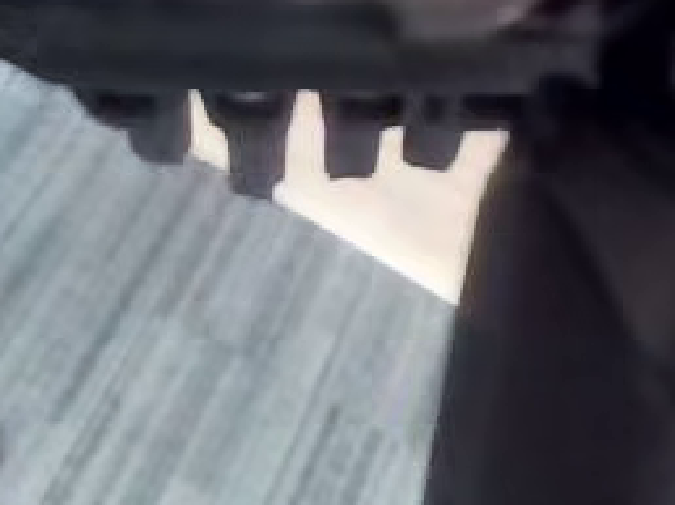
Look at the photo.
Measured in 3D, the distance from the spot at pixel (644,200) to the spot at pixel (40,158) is 0.550 meters.
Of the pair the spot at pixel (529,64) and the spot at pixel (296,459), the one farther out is the spot at pixel (296,459).
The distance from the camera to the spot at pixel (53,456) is 0.522 meters.
